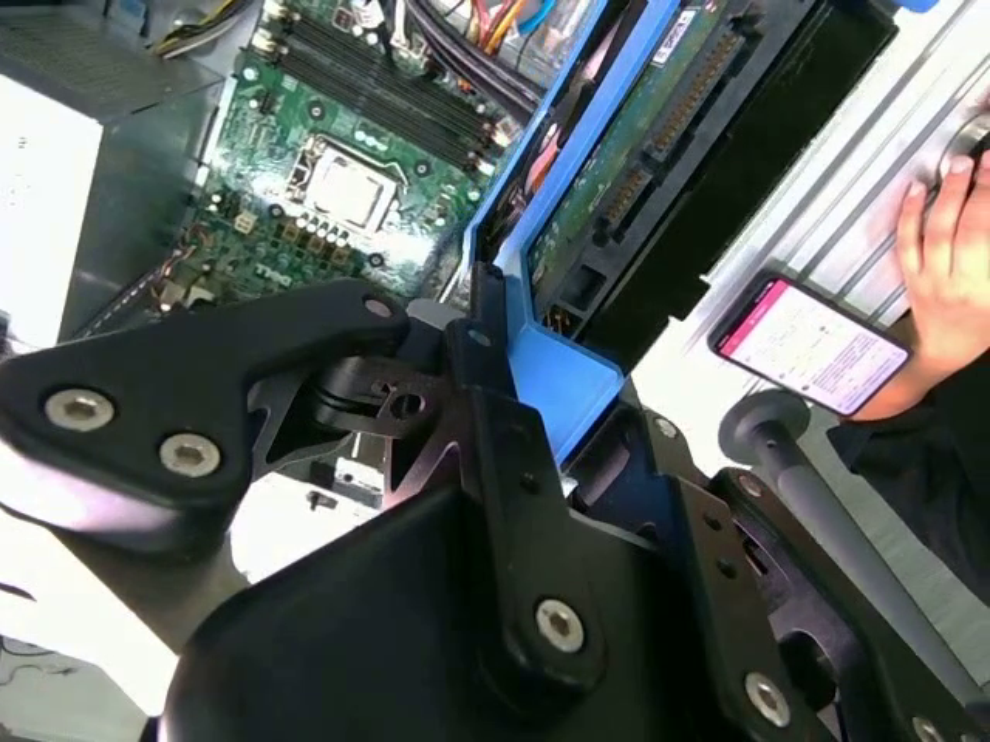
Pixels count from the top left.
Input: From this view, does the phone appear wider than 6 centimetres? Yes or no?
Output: yes
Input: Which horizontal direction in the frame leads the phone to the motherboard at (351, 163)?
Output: left
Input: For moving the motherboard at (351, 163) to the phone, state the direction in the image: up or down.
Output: down
